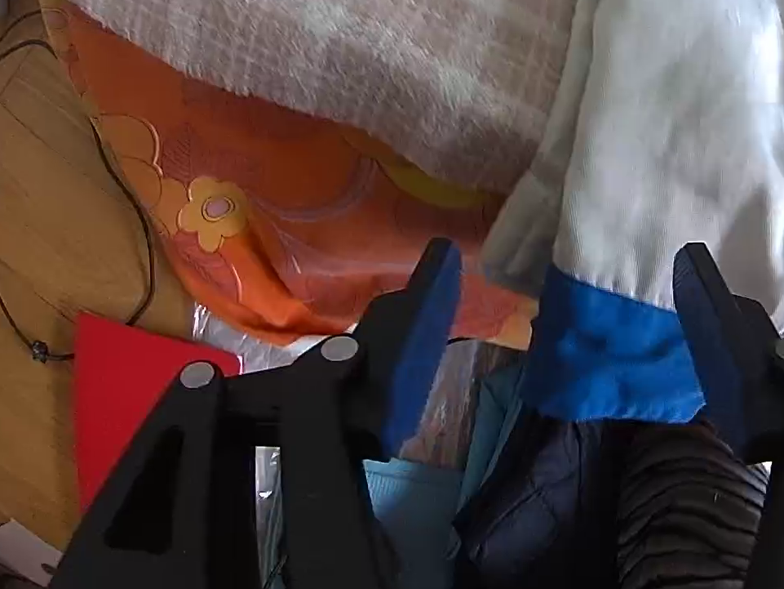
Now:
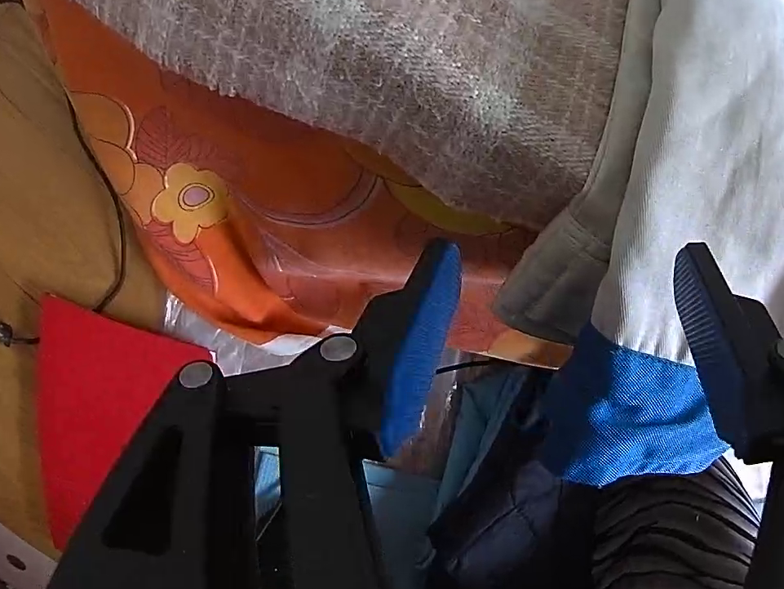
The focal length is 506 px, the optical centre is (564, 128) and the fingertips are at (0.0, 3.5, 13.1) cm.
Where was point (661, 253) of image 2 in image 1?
[609, 198]
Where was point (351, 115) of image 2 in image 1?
[343, 102]
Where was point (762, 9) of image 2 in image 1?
out of view
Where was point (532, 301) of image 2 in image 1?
[509, 258]
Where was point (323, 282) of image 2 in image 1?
[338, 280]
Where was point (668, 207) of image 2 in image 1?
[611, 157]
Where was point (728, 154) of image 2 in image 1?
[667, 110]
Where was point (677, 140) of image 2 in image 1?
[615, 99]
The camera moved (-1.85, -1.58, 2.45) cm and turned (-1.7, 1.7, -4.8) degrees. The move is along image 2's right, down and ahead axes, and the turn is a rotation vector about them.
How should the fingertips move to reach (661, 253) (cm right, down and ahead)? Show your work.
In image 1: (609, 198)
Lens distortion: small
Corrected for the turn = (609, 198) rotated by (1.7, -1.7, 4.8) degrees = (588, 186)
Disparity in x = 588 - 661 = -73 px
Pixels from centre = 588 - 564 = 24 px
Depth = (focal length * move right - pixels from centre * move ahead) / disparity = (506 * (-1.85) - 24 * 2.45) / (-73) = (-936.1 - 58.8) / (-73) = -994.9 / (-73) = 13.6 cm
Right of the camera ≈ 2.7 cm
Down from the camera ≈ 3.5 cm
Offset = (right, down, depth) - fingertips = (2.7, 3.5, 13.6) - (0.0, 3.5, 13.1) = (2.7, 0.0, 0.5) cm
Between the fingers? maybe
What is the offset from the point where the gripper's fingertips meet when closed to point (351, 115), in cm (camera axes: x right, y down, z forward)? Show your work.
In image 1: (343, 102)
Lens distortion: small
Corrected for the turn = (343, 102) rotated by (1.7, -1.7, 4.8) degrees = (328, 67)
Disparity in y = 67 - 115 = -48 px
Pixels from centre = 67 - 128 = -61 px
Depth = (focal length * move down - pixels from centre * move ahead) / disparity = (506 * (-1.58) - (-61) * 2.45) / (-48) = (-799.48 - (-149.45)) / (-48) = -650.03 / (-48) = 13.5 cm
Right of the camera ≈ -6.1 cm
Down from the camera ≈ -0.4 cm
Offset = (right, down, depth) - fingertips = (-6.1, -0.4, 13.5) - (0.0, 3.5, 13.1) = (-6.1, -3.9, 0.4) cm
Between the fingers? no
